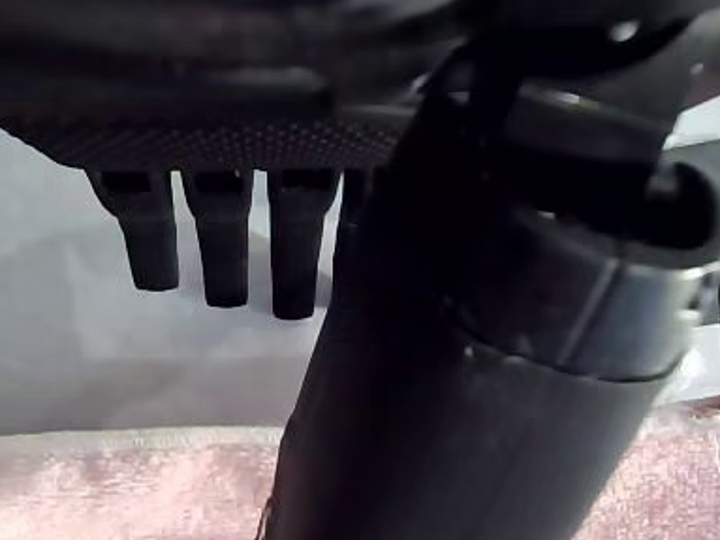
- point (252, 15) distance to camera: 5.0 centimeters
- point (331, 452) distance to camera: 5.4 centimeters
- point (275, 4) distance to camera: 4.9 centimeters
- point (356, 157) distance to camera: 8.0 centimeters
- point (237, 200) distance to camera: 14.4 centimeters
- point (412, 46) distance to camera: 5.3 centimeters
